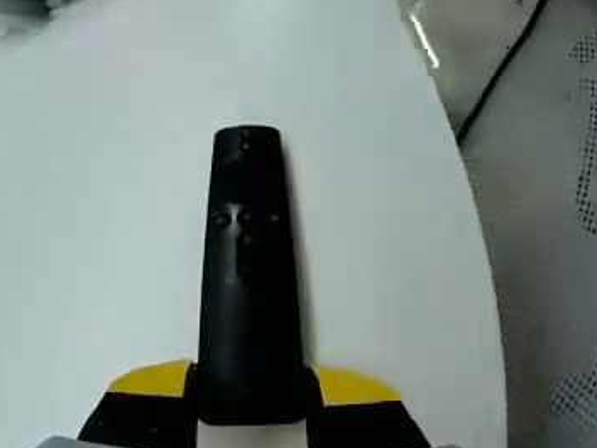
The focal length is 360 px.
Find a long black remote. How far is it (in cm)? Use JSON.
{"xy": [251, 377], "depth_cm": 10.0}
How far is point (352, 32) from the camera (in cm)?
30.0
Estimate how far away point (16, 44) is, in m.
0.340
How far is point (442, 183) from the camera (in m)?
0.185
